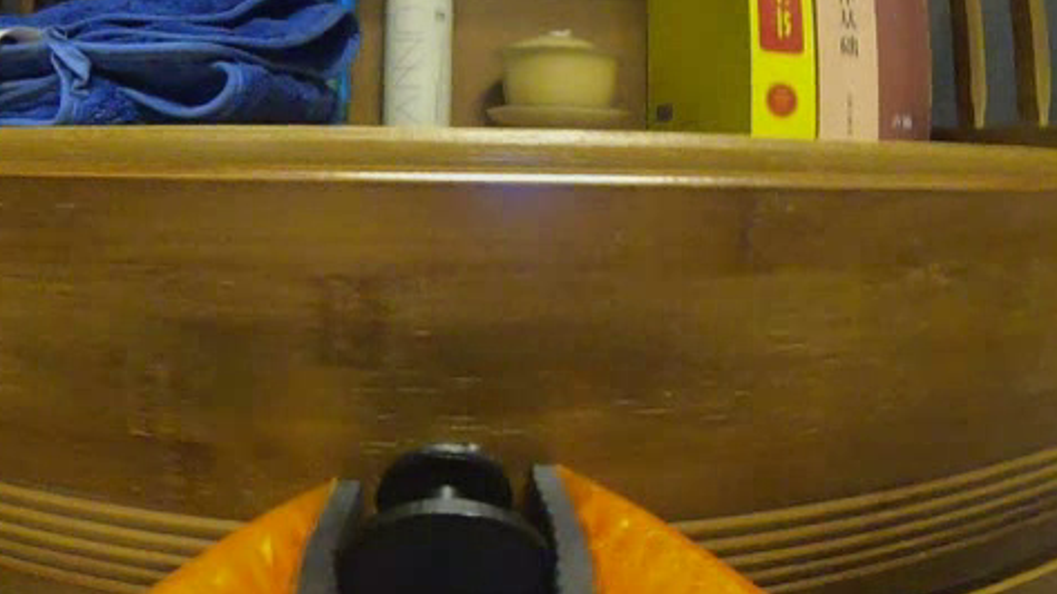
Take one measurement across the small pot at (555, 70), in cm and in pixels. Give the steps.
True span ≈ 6.8 cm
Edges: (506, 69), (617, 69)
Span in the image = 617 − 506 = 111 px
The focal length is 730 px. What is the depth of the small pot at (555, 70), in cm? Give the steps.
Distance = focal length × true span / span in the image = 730 × 6.8 / 111 = 44.7 cm
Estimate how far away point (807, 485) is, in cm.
14.6
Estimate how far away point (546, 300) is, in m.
0.142
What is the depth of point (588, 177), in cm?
14.1
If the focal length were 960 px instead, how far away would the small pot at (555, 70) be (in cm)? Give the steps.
Distance = focal length × true span / span in the image = 960 × 6.8 / 111 = 58.8 cm
